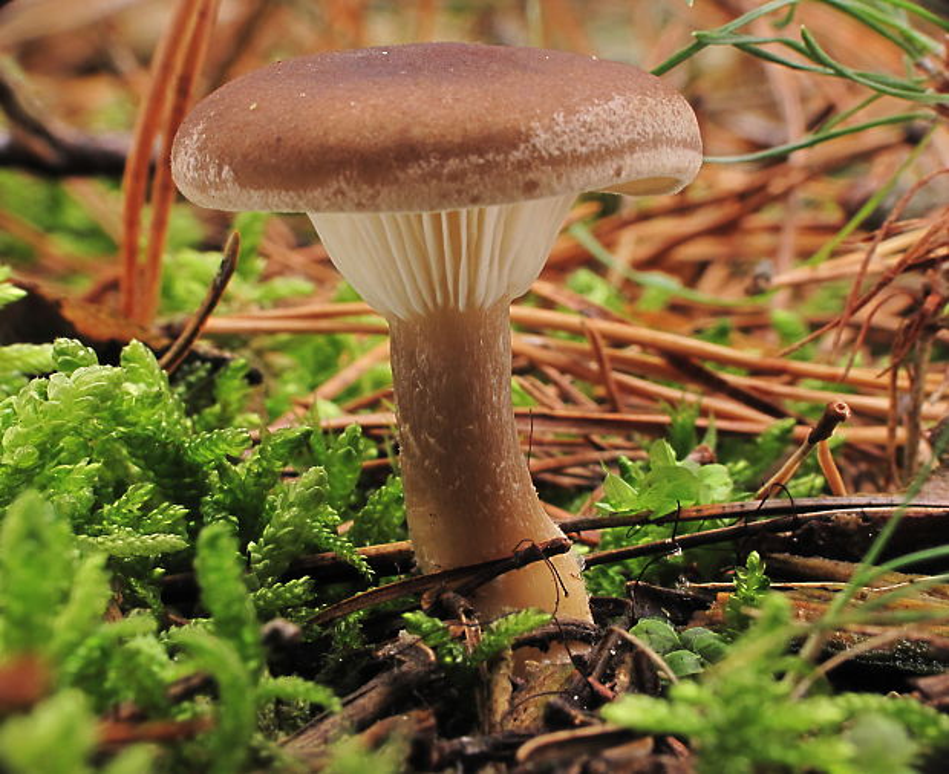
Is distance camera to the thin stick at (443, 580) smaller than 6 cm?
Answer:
No.
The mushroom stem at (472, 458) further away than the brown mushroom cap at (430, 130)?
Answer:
Yes.
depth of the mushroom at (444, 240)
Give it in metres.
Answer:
Somewhere near 0.121 m.
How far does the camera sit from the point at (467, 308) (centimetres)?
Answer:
It's about 12.8 cm away.
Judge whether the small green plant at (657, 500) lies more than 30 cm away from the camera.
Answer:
No.
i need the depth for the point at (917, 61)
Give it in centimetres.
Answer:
Somewhere near 15.0 cm.
